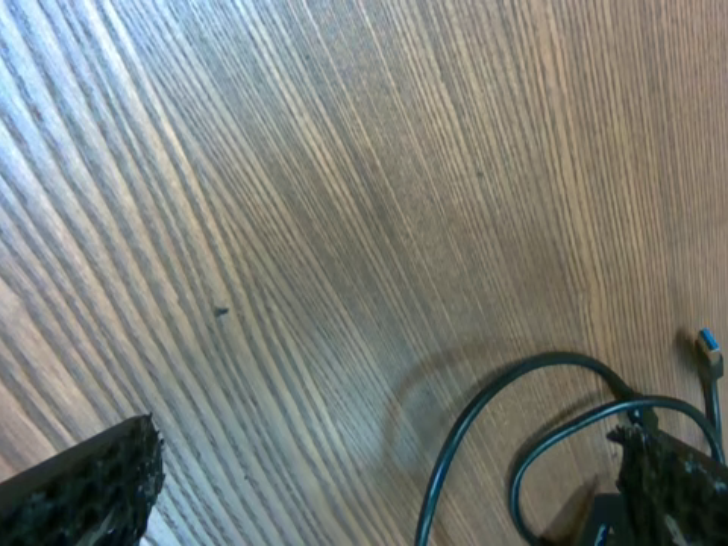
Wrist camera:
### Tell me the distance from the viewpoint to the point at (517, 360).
The point at (517, 360) sits about 0.222 m away.

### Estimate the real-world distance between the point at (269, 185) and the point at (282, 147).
I'd say 0.014 m.

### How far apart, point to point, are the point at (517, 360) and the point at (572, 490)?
Approximately 0.098 m.

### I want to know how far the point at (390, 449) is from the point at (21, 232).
0.164 m

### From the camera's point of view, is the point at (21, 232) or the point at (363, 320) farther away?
The point at (363, 320) sits farther back.

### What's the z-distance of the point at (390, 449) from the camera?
Its depth is about 0.224 m.

